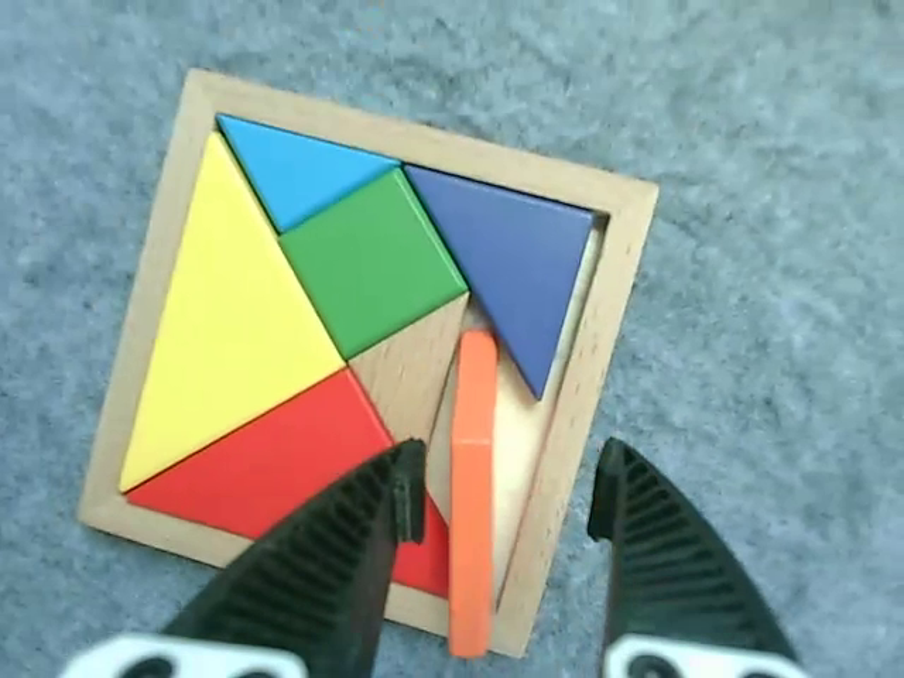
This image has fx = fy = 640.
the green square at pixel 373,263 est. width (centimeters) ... 3.6
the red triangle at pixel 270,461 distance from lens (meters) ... 0.163
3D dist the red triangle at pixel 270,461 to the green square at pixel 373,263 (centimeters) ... 5.7
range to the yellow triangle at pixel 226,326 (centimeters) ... 16.5
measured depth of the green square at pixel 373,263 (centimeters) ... 16.0
